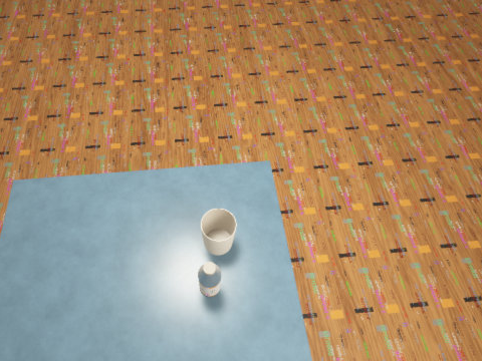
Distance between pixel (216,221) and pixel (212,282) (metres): 0.224
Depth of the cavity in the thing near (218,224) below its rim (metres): 0.131
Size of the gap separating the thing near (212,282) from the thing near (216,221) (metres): 0.060
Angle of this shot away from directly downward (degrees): 31
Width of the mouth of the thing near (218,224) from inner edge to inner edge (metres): 0.096
